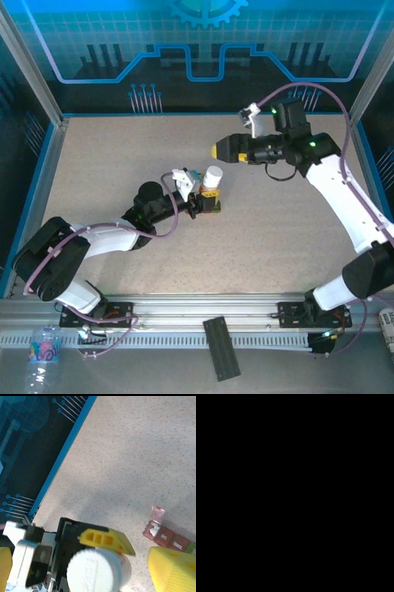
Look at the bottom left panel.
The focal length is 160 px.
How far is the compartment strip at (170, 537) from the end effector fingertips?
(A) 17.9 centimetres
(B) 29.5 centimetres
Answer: (B) 29.5 centimetres
